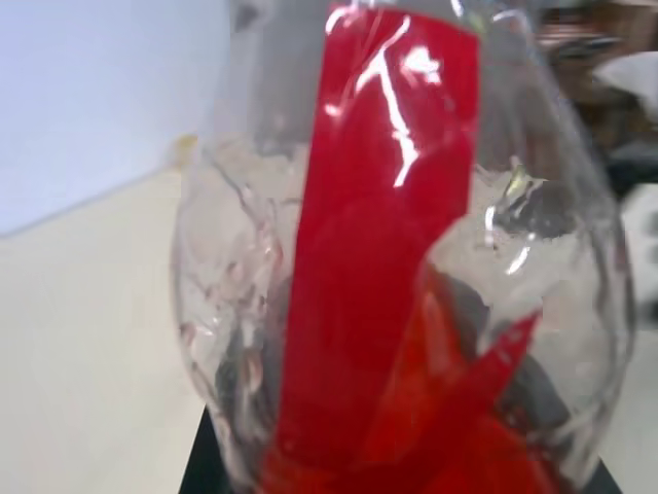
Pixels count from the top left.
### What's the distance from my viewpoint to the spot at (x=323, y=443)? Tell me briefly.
The distance from the camera to the spot at (x=323, y=443) is 2.6 inches.

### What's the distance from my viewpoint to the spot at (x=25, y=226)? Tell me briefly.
The distance from the camera to the spot at (x=25, y=226) is 20.6 inches.

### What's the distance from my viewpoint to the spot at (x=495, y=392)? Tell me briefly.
The distance from the camera to the spot at (x=495, y=392) is 3.1 inches.

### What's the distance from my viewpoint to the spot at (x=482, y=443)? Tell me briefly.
The distance from the camera to the spot at (x=482, y=443) is 2.6 inches.

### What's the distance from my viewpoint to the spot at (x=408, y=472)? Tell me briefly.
The distance from the camera to the spot at (x=408, y=472) is 2.5 inches.

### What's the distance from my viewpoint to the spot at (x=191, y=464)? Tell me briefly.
The distance from the camera to the spot at (x=191, y=464) is 2.5 inches.

